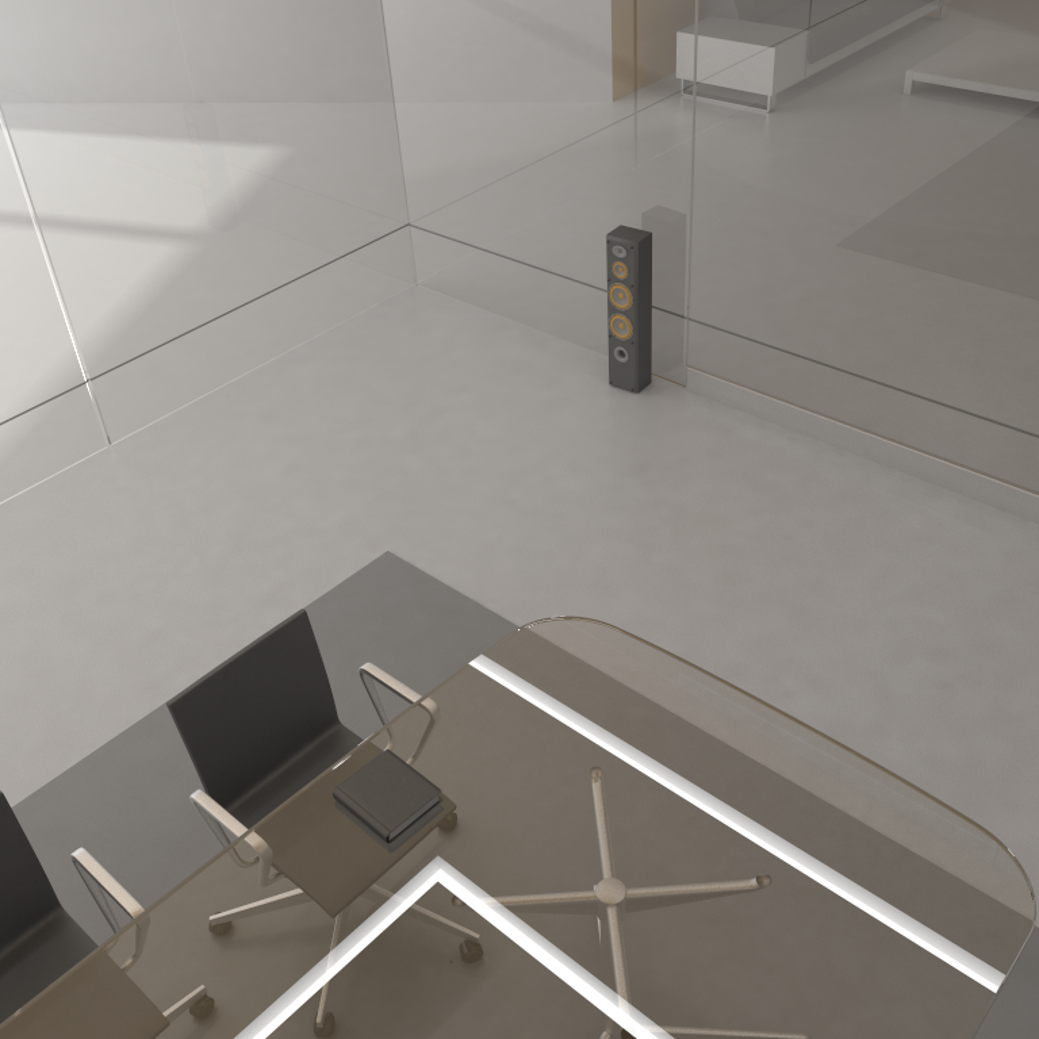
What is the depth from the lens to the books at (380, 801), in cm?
261.7
